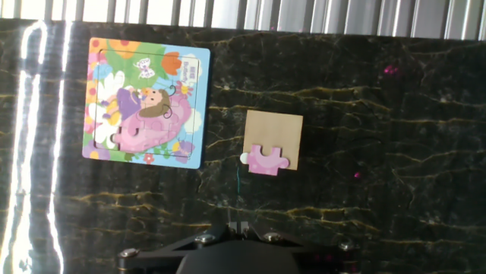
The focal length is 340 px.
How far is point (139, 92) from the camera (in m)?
0.42
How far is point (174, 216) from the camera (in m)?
0.43
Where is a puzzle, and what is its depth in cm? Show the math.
Location: (149, 77)
Edges: (140, 163), (150, 43)
Size in the image = √((150 − 140)² + (163 − 43)²) = 120 px
Actual size ≈ 14.7 cm
Depth = focal length × actual size / size in the image = 340 × 14.7 / 120 = 41.6 cm
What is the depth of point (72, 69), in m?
0.43
